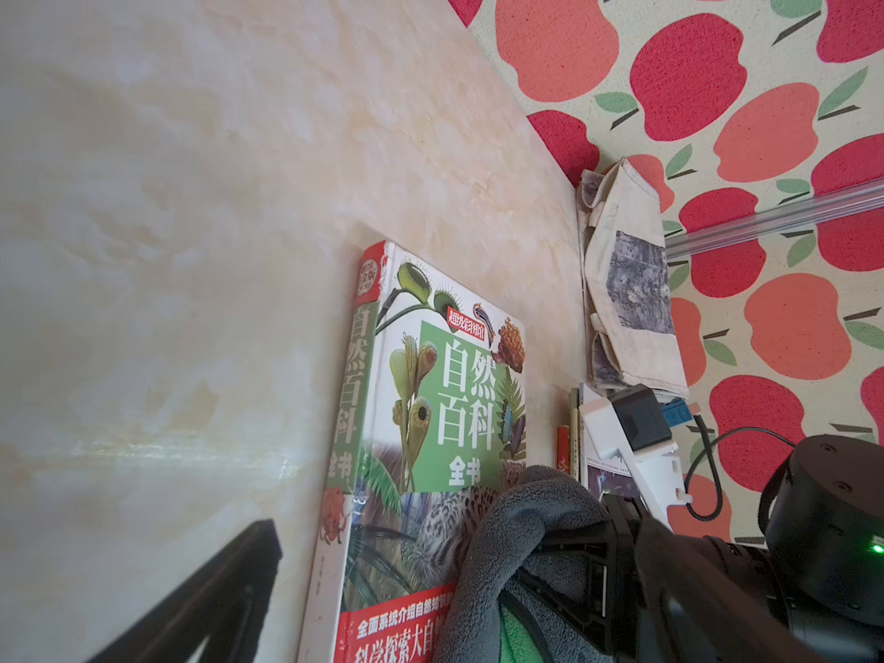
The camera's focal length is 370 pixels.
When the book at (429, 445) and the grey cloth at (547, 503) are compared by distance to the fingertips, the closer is the book.
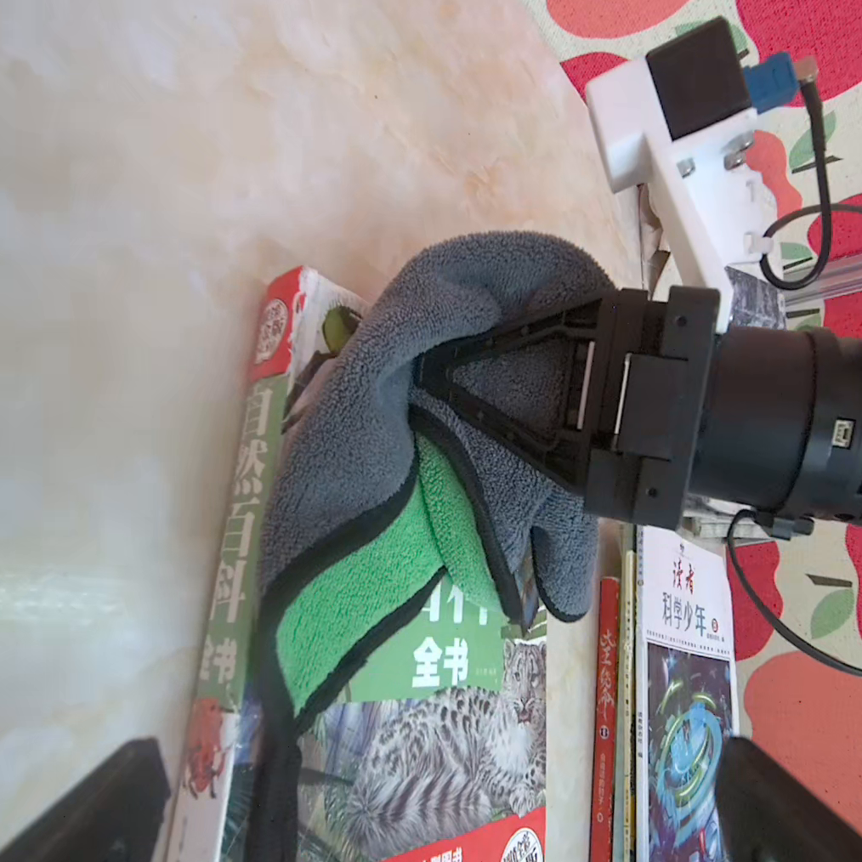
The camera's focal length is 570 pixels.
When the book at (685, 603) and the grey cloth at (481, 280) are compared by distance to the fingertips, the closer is the grey cloth.
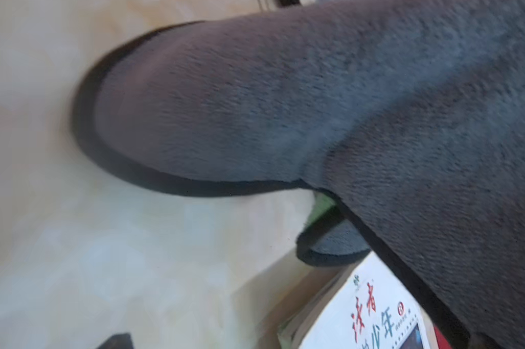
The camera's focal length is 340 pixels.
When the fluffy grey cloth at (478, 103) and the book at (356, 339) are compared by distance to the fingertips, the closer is the fluffy grey cloth.
